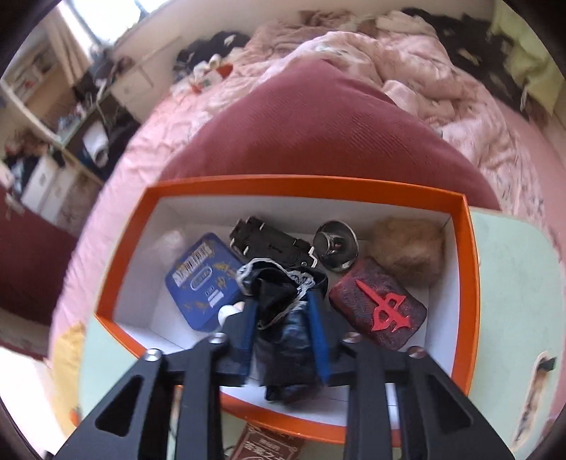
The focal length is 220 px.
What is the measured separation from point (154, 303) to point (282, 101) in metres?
0.239

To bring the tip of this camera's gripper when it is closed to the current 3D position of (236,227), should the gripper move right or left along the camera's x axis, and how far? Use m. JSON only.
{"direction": "left", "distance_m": 0.037}

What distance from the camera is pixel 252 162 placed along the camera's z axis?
0.196m

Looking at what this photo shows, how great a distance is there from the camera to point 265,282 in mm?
110

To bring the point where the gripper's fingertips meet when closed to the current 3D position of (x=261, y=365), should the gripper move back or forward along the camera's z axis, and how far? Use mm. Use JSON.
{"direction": "back", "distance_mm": 33}

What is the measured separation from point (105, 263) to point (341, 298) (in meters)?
0.684

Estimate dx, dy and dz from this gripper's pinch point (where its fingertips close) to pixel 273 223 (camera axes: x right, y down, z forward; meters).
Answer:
(-0.009, -0.050, 0.039)

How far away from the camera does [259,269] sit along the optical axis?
0.112 m

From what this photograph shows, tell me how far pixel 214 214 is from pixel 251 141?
8.2 centimetres

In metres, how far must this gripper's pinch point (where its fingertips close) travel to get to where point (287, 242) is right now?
0.042

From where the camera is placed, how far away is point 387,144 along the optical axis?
163 mm

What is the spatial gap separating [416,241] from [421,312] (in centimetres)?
4.3

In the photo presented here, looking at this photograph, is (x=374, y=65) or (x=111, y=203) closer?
(x=374, y=65)

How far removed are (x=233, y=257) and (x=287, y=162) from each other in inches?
3.73

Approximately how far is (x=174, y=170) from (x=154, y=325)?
0.201 m

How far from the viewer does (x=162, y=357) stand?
64 millimetres

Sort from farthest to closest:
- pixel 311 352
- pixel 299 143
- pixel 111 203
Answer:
pixel 111 203, pixel 299 143, pixel 311 352

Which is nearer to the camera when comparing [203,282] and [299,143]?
[203,282]

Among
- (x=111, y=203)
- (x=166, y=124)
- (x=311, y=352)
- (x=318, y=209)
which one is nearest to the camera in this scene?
(x=311, y=352)

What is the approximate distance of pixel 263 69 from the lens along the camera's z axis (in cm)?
54.9

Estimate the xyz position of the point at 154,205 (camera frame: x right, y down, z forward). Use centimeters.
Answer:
(-11.6, -3.1, 17.0)

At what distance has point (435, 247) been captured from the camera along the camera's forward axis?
0.108 meters

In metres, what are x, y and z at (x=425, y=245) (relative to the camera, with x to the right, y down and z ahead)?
(0.084, 0.003, 0.109)

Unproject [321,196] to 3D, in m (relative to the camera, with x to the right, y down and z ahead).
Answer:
(0.023, -0.027, 0.131)

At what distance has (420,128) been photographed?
169mm

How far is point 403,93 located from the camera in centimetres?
27.7

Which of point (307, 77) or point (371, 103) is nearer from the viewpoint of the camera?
point (371, 103)
